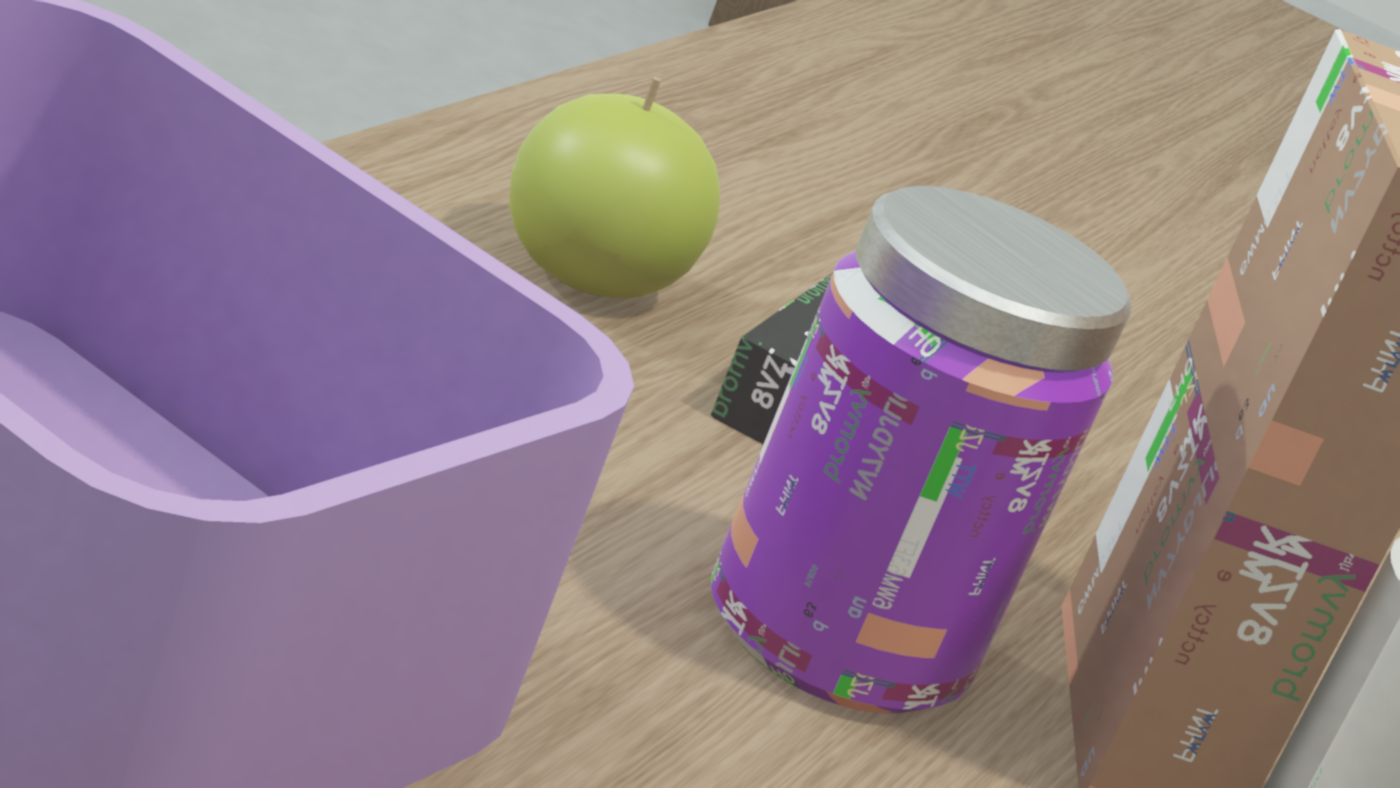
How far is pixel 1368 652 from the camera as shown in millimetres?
619

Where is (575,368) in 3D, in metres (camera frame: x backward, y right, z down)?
(-0.580, -0.027, -0.005)

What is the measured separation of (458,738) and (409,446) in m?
0.075

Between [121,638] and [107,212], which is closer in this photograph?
[121,638]

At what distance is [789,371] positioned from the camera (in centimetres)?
75.2

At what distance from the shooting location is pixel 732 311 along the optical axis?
0.837 metres

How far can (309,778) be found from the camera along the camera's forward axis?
20.82 inches

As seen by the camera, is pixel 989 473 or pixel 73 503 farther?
pixel 989 473

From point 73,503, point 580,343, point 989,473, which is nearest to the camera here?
point 73,503

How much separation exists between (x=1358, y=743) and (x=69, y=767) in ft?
0.775

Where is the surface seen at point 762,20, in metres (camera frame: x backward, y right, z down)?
(-1.103, 0.026, -0.153)

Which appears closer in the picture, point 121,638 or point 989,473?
point 121,638

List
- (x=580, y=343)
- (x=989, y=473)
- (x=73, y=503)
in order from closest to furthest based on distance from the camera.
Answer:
(x=73, y=503) < (x=580, y=343) < (x=989, y=473)

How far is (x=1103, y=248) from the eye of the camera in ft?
3.290

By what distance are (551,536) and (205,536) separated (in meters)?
0.107

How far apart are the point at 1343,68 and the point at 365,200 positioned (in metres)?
0.235

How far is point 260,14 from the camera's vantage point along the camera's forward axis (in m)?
3.132

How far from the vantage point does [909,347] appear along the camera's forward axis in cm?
61.1

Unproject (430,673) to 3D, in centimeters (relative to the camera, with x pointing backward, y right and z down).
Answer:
(-54.6, -5.5, 5.7)

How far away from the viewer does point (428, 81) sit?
3.128 m

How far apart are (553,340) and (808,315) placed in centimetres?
20.8

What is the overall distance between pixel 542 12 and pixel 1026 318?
292.2 cm

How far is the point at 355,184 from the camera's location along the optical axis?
0.608 meters
